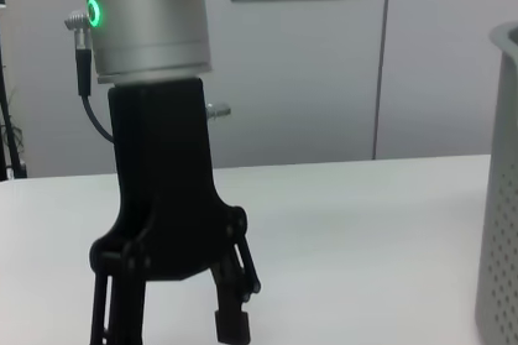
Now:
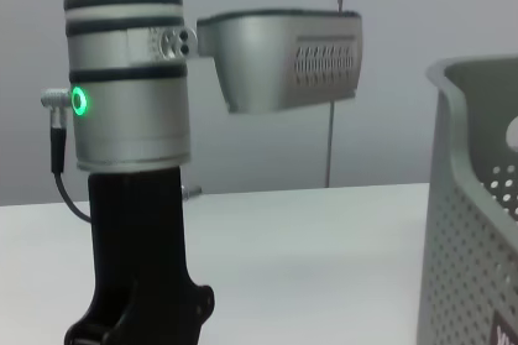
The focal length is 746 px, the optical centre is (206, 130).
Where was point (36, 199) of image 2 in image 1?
[80, 171]
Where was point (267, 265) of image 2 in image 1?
[316, 236]
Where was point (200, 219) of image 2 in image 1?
[247, 190]
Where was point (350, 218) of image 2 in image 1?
[400, 189]
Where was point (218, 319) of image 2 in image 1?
[268, 290]
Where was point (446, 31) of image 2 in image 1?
out of view
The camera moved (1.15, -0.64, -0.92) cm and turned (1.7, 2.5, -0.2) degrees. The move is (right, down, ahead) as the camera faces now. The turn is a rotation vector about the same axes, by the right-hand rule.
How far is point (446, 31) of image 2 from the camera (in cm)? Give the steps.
Same point in image 1: out of view, so can't triangulate
Depth ≈ 76.7 cm
